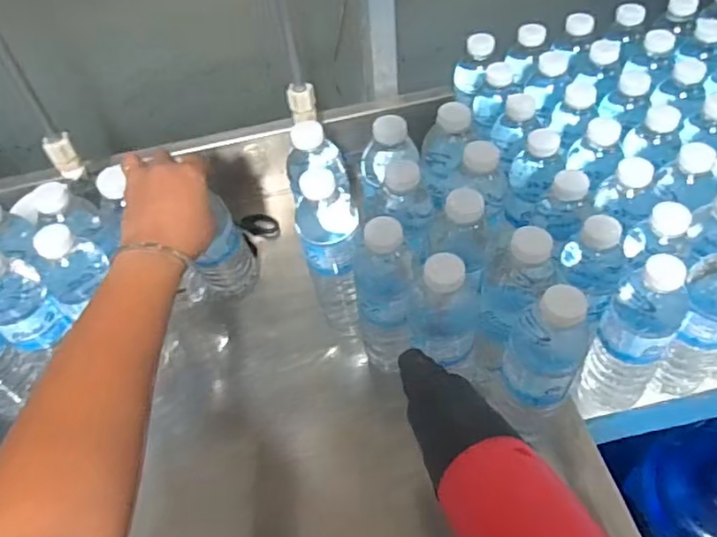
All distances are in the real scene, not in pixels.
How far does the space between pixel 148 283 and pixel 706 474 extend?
96.5cm

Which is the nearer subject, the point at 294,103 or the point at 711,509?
the point at 294,103

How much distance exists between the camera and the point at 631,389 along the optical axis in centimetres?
60.2

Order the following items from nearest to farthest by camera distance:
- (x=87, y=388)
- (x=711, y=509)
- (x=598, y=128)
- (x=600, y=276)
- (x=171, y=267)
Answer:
(x=87, y=388) → (x=171, y=267) → (x=600, y=276) → (x=598, y=128) → (x=711, y=509)

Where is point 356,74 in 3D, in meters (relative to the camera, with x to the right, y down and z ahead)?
(-0.002, -0.257, 0.802)

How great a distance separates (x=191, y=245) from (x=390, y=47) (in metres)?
0.404

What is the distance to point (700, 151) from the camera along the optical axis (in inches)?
22.07

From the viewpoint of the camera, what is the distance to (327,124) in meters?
0.719

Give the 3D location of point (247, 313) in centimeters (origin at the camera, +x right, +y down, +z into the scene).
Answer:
(-12.5, 5.1, 67.9)

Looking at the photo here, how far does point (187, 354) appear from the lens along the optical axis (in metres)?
0.692

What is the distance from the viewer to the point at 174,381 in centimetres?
67.4

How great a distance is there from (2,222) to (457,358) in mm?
428

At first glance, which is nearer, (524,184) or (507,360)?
(507,360)

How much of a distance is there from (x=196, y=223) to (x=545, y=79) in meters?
0.430

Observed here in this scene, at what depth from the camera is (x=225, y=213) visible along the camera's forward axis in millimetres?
595

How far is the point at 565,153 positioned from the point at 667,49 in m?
0.186

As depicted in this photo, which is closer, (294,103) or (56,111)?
(294,103)

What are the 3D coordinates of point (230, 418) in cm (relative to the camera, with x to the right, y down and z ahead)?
(-13.7, 16.0, 64.7)

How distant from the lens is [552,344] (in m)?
0.467

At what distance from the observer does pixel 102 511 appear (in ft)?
1.011

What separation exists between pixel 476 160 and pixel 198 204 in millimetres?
239

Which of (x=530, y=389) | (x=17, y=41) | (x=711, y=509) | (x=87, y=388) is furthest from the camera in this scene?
(x=711, y=509)

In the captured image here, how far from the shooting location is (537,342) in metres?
0.473
